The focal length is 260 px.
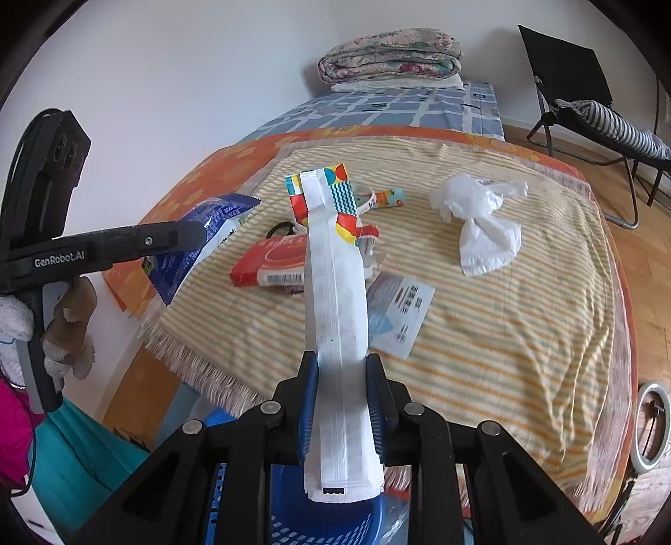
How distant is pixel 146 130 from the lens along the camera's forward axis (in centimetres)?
57.4

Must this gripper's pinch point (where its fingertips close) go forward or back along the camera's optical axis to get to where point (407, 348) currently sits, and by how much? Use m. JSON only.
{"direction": "forward", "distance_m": 0.080}

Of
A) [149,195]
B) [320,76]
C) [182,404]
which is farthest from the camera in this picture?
[320,76]

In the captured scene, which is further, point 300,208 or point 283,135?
point 283,135

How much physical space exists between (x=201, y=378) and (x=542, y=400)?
0.333 metres

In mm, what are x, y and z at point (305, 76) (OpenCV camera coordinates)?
(-179, -1224, 1077)

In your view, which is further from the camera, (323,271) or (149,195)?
(149,195)

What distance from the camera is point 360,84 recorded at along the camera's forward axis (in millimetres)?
1005

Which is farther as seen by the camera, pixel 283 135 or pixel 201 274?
pixel 283 135

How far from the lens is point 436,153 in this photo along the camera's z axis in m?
0.380

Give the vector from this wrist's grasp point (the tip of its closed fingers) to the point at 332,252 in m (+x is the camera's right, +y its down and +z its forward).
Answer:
(-0.004, -0.058, 0.006)

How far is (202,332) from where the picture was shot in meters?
0.275

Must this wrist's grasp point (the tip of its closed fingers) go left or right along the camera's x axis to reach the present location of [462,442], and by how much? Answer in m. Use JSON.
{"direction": "right", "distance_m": 0.038}

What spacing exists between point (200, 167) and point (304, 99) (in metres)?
0.794

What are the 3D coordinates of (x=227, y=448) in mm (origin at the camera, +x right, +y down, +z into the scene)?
(-33, 48, 63)

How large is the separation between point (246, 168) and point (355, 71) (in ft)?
3.106

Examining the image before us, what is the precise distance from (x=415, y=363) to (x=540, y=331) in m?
0.126

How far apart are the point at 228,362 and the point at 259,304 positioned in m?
0.072

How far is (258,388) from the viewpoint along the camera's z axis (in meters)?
0.217

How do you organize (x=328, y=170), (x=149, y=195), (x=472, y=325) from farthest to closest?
1. (x=149, y=195)
2. (x=472, y=325)
3. (x=328, y=170)

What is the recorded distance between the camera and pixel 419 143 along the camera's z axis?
0.404 metres

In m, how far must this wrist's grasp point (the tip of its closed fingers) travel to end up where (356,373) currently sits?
0.020

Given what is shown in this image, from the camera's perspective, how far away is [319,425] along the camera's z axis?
102mm

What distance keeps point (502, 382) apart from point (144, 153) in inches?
41.88

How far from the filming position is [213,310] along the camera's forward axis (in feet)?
0.949

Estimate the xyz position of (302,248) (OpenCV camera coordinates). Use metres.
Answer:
(-0.036, -0.045, 0.264)

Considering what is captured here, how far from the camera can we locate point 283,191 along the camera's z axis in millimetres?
400
